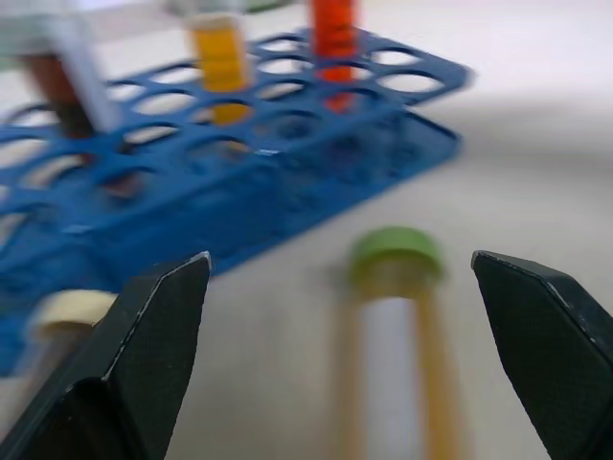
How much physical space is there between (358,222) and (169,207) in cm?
8.6

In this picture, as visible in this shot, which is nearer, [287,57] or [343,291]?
[343,291]

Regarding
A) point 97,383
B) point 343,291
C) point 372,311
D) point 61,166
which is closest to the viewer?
point 97,383

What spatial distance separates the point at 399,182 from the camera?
0.195 m

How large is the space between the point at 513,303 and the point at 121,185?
0.471 ft

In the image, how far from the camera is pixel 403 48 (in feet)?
0.714

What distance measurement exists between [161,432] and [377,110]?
145 mm

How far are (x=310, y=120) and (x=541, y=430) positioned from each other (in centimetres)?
13.8

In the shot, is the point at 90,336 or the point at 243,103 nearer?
the point at 90,336

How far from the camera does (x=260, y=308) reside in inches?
5.80

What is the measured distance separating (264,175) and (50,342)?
89 millimetres

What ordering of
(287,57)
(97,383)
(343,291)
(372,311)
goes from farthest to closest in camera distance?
(287,57), (343,291), (372,311), (97,383)

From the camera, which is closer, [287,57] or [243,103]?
[243,103]

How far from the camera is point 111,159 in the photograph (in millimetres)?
153

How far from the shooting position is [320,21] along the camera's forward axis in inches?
8.25

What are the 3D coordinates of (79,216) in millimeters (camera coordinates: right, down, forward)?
(-77, -5, 127)

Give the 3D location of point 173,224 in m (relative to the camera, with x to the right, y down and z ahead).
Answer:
(-0.048, -0.002, 0.139)

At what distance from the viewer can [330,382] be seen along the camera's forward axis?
4.89 inches

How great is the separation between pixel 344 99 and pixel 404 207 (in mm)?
62

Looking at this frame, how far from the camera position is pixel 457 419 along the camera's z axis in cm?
10.9

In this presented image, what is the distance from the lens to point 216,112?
19.0 centimetres

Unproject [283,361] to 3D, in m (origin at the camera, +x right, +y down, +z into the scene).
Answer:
(-0.008, 0.045, 0.130)

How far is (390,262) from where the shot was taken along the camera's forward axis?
12.5cm
